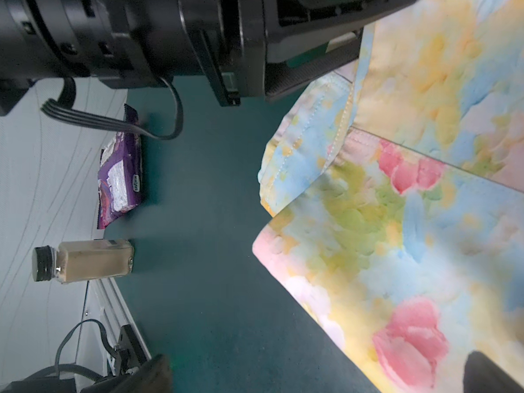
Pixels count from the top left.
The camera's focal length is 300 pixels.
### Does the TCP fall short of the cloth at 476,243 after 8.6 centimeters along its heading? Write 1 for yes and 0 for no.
0

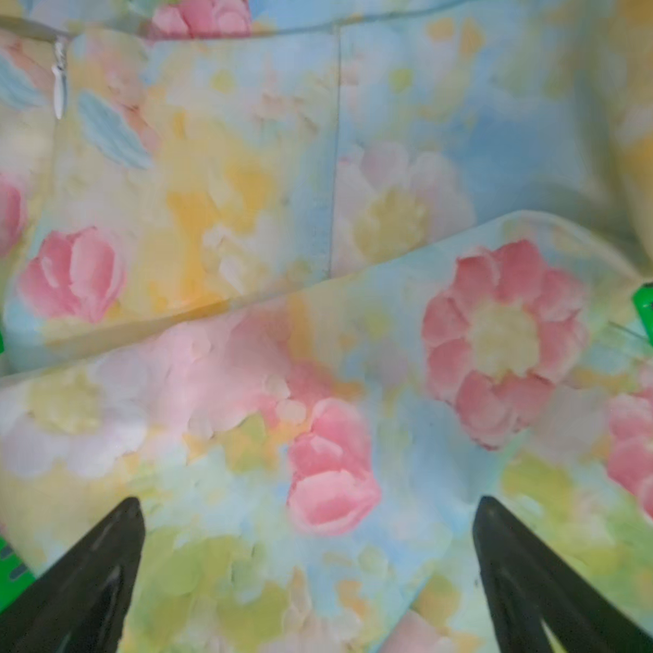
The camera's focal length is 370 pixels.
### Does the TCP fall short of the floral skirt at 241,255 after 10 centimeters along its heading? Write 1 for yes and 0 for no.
0

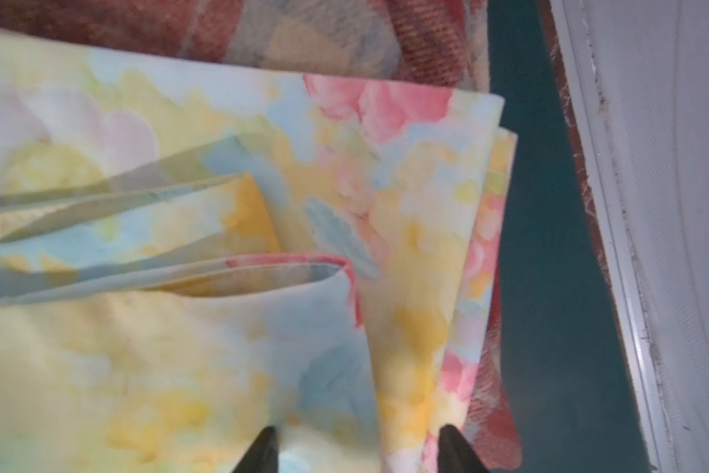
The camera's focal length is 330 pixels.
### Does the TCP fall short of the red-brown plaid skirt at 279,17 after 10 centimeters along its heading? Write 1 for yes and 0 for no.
0

